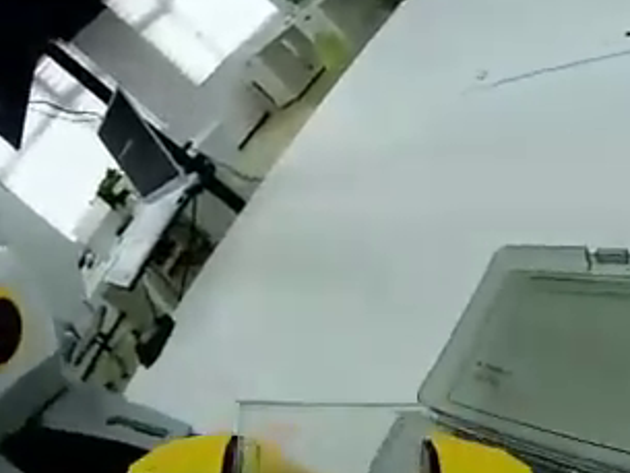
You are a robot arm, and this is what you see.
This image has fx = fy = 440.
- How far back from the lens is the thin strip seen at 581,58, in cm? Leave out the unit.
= 36.8
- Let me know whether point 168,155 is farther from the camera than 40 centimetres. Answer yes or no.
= yes
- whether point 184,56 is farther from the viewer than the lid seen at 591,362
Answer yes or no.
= yes
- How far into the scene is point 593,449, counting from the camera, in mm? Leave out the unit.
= 146
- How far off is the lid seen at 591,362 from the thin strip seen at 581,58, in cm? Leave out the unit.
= 33.6
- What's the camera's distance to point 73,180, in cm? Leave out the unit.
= 363.5
